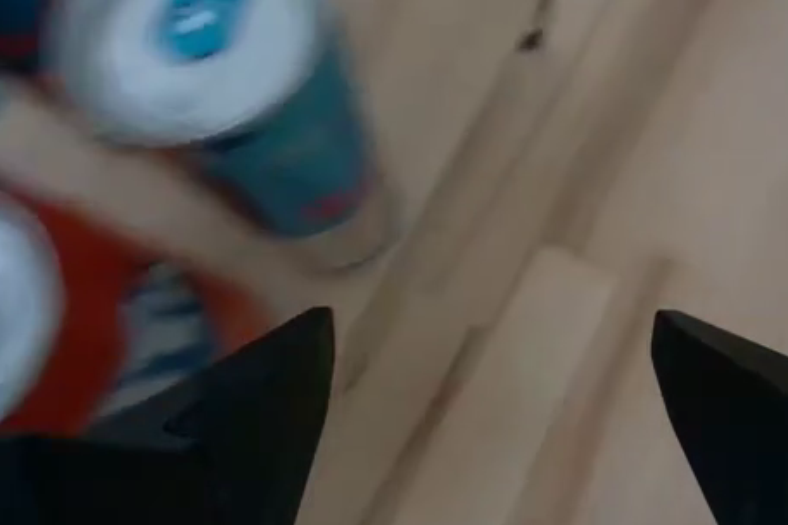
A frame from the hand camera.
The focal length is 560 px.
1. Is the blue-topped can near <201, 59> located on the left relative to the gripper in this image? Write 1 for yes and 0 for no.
1
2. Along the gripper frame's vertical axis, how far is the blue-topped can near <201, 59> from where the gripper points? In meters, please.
0.052 m up
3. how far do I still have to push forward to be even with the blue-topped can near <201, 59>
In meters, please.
0.014 m
